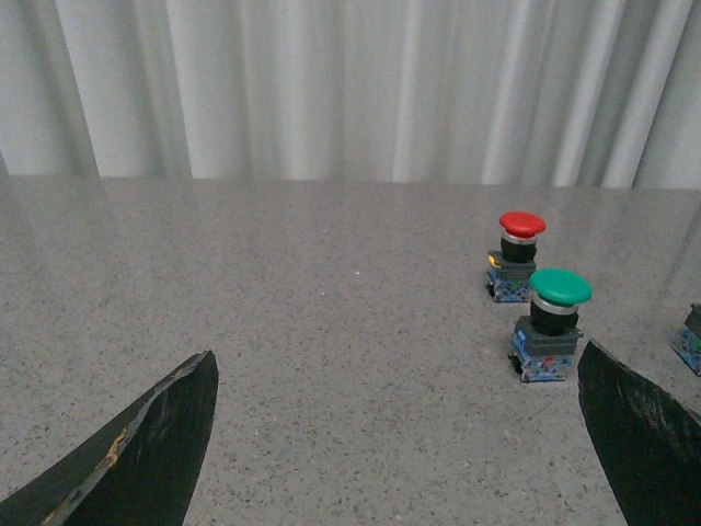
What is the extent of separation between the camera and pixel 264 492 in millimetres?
230

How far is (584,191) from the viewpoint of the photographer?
690 millimetres

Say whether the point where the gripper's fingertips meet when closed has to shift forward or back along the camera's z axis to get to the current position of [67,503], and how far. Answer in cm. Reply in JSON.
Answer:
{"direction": "back", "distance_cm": 4.4}

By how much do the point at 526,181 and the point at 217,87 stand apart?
19.60 inches

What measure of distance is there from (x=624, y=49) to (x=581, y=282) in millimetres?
514

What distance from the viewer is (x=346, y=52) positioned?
616mm

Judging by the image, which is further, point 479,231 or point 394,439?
point 479,231

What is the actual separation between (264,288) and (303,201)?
9.64 inches

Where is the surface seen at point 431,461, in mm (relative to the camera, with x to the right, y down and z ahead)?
(46, 110, 249)

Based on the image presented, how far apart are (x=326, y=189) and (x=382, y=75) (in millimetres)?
182

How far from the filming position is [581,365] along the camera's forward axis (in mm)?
98

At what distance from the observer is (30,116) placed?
653mm

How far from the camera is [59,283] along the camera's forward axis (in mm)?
414

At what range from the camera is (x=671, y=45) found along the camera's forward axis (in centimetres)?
58.7

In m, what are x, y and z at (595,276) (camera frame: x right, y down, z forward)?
(0.250, 0.007, 0.442)

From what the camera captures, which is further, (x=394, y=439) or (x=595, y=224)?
(x=595, y=224)

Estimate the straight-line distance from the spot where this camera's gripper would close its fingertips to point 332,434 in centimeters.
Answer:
18.3

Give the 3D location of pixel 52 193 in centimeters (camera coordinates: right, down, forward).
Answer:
(-43.5, -11.1, 63.1)

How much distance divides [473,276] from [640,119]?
43.1cm

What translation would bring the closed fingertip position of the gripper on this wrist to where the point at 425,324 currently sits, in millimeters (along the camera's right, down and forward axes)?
(53, 28, 263)

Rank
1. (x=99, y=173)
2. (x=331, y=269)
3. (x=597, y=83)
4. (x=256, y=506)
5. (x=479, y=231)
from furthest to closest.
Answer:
1. (x=99, y=173)
2. (x=597, y=83)
3. (x=479, y=231)
4. (x=331, y=269)
5. (x=256, y=506)

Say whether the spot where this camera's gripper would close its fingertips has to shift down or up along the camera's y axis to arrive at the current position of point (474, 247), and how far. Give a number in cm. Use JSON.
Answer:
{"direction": "up", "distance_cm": 4.4}

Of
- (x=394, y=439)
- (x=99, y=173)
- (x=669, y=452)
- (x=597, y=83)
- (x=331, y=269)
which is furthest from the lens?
(x=99, y=173)

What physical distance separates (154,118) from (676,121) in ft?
2.590

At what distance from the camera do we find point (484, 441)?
0.262m

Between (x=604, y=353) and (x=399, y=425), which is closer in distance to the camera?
(x=604, y=353)

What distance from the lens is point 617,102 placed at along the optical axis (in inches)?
25.37
